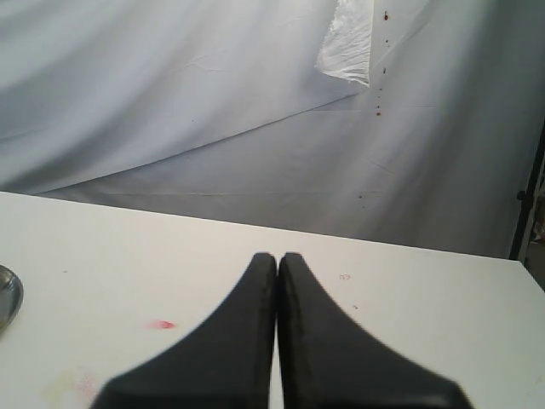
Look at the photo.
Between pixel (421, 272) and pixel (221, 163), what's closest to the camera? Tell me briefly. Pixel (421, 272) is closer.
Say the depth of pixel (456, 31). I need it in cm. A rough figure will do. Tell me briefly. Pixel (456, 31) sits about 111 centimeters away.
Where along the depth axis is pixel (256, 185), counting from the camera? I need it in cm. A rough figure will do. Tell me briefly. About 126 centimeters from the camera.
